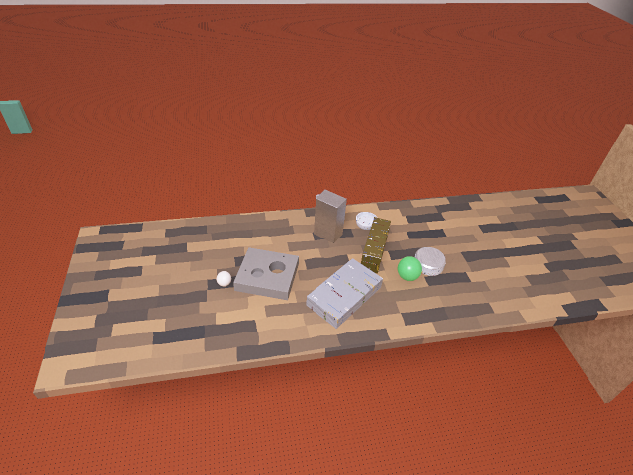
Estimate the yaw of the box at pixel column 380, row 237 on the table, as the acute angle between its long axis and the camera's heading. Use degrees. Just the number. 14
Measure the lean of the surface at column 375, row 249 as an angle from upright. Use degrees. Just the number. 90
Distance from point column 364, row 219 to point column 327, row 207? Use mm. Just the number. 196
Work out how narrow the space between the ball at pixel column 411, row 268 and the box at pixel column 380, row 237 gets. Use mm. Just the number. 47
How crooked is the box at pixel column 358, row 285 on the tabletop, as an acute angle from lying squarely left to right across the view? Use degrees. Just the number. 48
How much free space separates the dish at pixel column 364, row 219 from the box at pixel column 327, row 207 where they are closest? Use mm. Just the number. 60
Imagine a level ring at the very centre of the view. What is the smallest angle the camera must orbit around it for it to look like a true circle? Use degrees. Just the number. 46
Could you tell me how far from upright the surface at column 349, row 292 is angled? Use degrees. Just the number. 90
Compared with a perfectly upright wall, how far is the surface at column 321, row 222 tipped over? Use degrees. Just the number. 0
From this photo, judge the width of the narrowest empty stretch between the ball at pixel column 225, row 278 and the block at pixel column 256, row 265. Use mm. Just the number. 13
